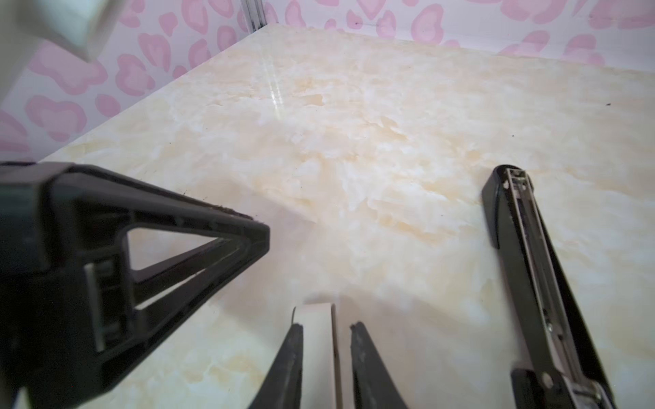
How far back from the lens is pixel (470, 323)? [cm] Round it. Leave out the unit. Answer: 15
checking depth order, pixel (428, 335) or pixel (372, 27) nearer the camera? Answer: pixel (428, 335)
Taking depth into account, what's the distance between pixel (396, 362) and pixel (470, 323)? [cm] Round it. Leave out the unit. Answer: 6
